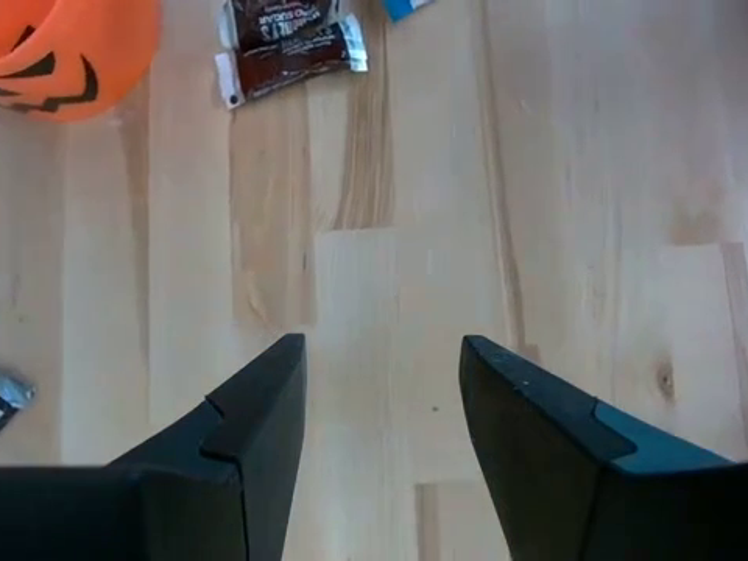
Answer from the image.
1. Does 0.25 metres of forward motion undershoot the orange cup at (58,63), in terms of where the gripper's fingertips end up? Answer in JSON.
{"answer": false}
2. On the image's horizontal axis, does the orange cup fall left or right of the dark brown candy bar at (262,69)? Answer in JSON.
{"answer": "left"}
